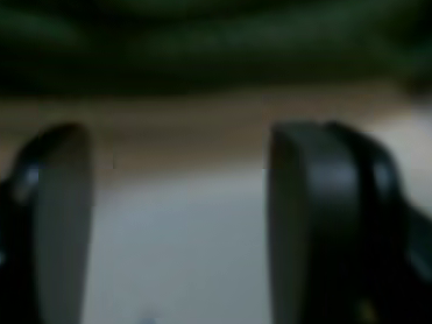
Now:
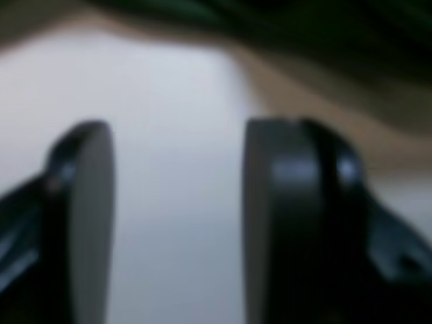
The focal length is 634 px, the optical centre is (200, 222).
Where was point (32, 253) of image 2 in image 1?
on the gripper
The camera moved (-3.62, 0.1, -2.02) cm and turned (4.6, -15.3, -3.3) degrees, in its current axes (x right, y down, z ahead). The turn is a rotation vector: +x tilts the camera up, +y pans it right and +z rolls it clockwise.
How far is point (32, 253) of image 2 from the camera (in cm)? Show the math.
Match in image 1: it moves with the camera, so can't triangulate
Depth ≈ 8.5 cm
